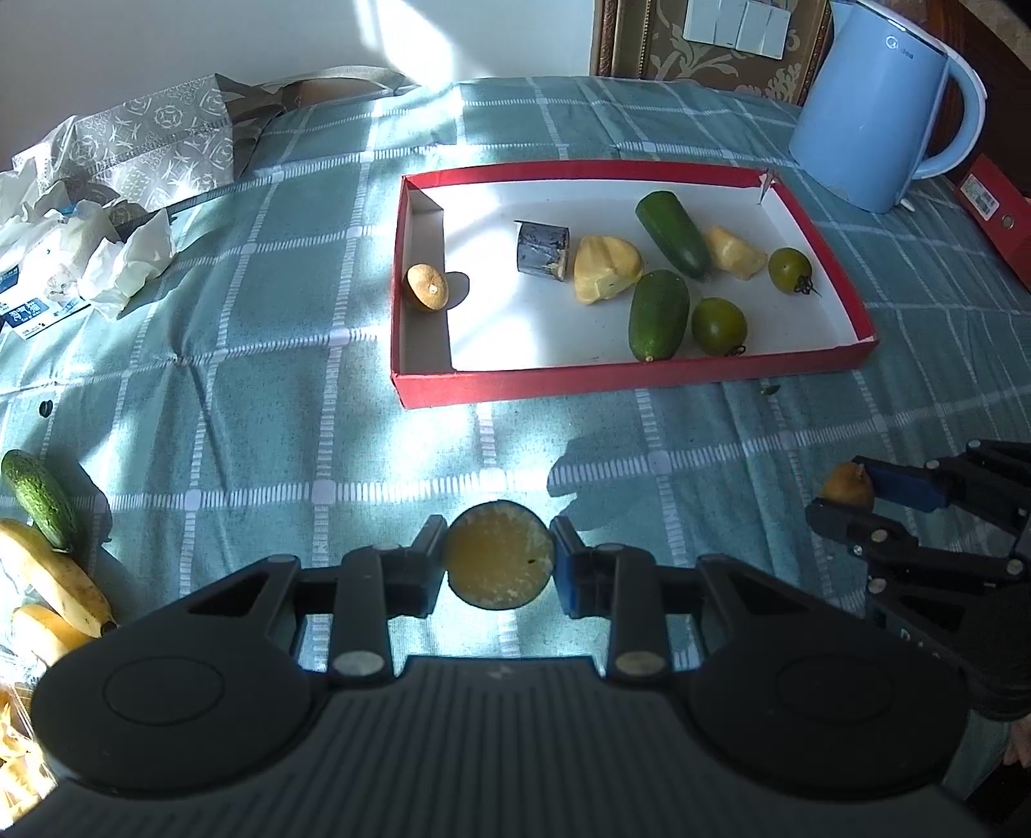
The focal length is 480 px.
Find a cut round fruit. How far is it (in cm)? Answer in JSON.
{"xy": [499, 555], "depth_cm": 12.8}
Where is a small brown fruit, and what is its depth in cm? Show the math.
Position in the image: (426, 287)
Edge pixels: (415, 264), (444, 308)
Size in pixels = √((444 - 415)² + (308 - 264)²) = 53 px
True size ≈ 3.2 cm
Distance = focal length × true size / size in pixels = 480 × 3.2 / 53 = 29.0 cm
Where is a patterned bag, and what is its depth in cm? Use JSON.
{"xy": [154, 135], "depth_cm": 31.9}
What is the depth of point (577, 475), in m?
0.247
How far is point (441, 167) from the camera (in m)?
0.379
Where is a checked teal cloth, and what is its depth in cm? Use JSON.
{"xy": [270, 360], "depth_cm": 28.1}
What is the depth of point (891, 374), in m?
0.276
